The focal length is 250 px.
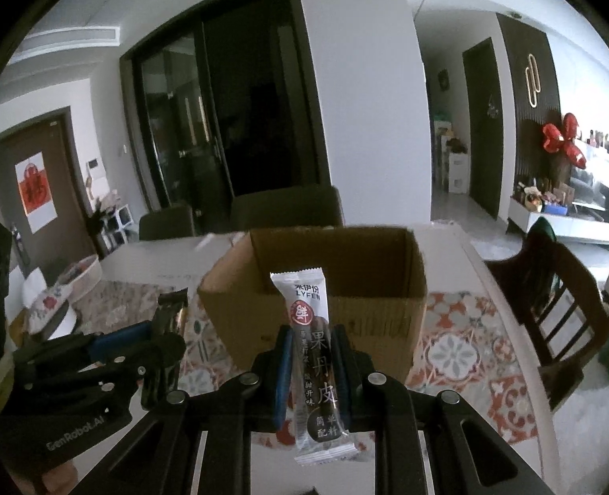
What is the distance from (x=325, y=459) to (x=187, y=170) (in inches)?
78.30

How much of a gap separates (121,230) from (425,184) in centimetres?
237.8

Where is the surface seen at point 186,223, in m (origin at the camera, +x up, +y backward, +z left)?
(0.100, -0.865, 0.451)

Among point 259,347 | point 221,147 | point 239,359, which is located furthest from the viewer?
point 221,147

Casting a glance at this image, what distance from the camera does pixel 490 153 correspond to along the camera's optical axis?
205.8 cm

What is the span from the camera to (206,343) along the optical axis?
14.55 inches

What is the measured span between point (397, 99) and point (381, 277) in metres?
1.182

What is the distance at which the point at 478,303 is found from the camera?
1.100ft

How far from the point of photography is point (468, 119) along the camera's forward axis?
2445mm

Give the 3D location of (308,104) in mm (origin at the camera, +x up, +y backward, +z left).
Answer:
(848, -1273, -15)

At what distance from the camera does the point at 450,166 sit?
2.790 metres

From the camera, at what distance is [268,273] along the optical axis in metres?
0.384

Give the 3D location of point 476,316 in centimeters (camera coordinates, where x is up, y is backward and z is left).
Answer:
(-10.7, -31.2, -27.7)

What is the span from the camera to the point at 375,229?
305 millimetres

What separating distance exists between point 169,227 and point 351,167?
0.988 meters

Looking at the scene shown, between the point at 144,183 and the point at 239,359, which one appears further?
the point at 144,183

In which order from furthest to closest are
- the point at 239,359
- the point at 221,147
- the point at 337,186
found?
the point at 221,147, the point at 337,186, the point at 239,359

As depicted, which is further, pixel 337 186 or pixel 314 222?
pixel 337 186

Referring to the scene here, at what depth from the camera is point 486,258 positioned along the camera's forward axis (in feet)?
5.133

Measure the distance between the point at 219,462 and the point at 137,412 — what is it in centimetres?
36.8

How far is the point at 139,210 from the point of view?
182.5 cm

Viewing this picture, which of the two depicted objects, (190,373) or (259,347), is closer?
(259,347)

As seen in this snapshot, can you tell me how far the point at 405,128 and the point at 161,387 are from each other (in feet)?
4.628
